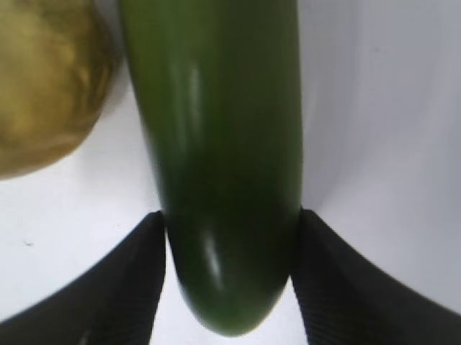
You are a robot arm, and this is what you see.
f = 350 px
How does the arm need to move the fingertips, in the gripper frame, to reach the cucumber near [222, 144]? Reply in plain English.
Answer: Approximately 0.1 inches to the left, 1.6 inches up and 0.7 inches back.
